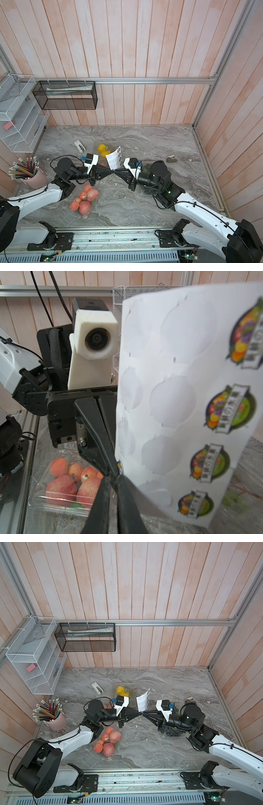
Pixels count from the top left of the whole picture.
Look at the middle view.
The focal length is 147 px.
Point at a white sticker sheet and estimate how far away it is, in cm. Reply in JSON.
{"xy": [185, 385], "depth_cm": 5.8}
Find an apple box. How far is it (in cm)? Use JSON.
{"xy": [67, 485], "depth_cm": 32.0}
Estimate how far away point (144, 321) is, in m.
0.060
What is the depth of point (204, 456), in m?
0.067
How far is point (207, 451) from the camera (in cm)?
6.6
